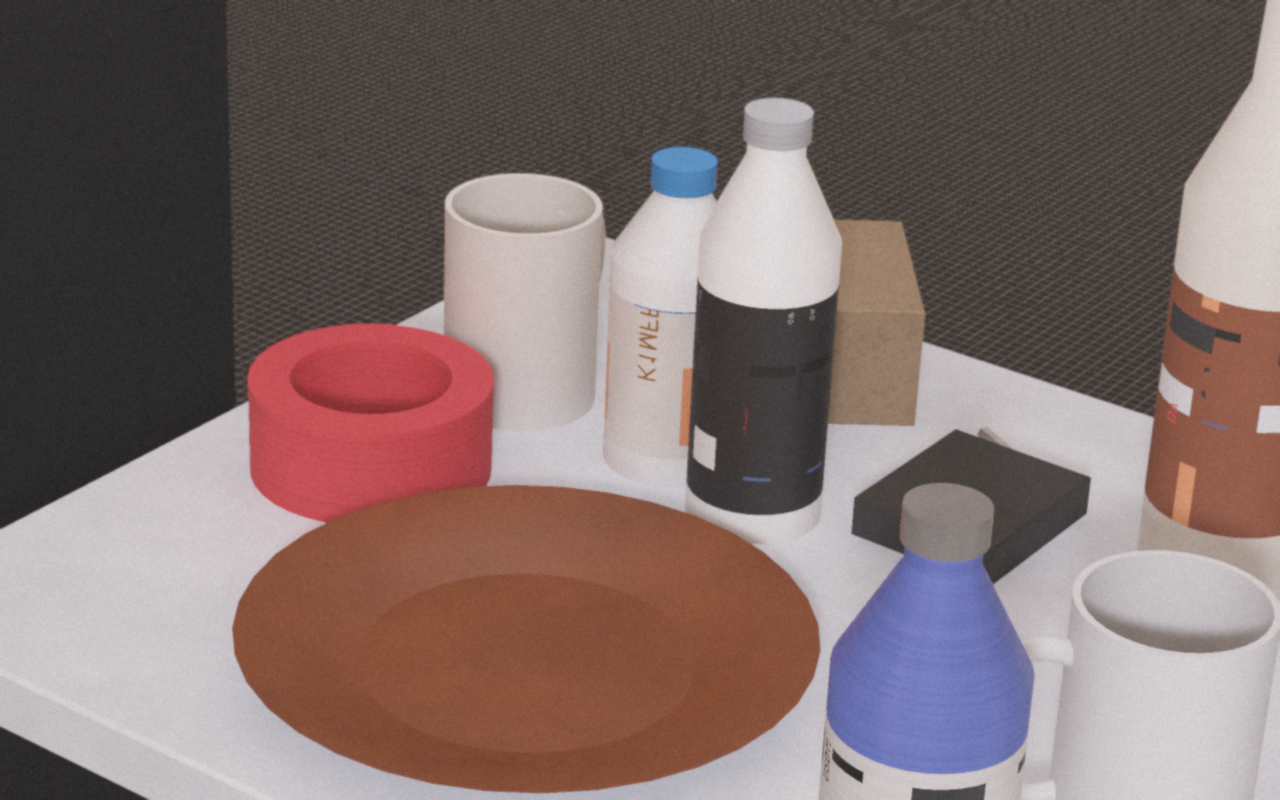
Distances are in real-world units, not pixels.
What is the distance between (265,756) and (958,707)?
0.34 meters

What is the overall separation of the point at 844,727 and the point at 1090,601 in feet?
0.59

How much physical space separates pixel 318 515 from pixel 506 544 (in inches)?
3.67

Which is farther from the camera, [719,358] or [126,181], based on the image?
[126,181]

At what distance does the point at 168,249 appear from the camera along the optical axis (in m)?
1.83

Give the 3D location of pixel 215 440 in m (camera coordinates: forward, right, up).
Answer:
(1.443, -0.204, -0.019)

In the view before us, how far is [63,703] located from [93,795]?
70.8 cm

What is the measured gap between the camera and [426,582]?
1.32 metres

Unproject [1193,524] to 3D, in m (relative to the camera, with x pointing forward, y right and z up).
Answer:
(1.321, 0.243, -0.055)

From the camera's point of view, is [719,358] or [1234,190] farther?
[719,358]

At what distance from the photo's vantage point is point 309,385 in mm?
1430

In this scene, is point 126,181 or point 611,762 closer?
point 611,762

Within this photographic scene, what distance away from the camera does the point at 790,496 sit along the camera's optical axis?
136.8 cm

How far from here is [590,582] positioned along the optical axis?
133.1cm

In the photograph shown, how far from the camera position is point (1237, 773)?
112.2cm

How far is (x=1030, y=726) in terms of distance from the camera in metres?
1.25

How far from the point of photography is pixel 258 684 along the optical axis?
47.88 inches
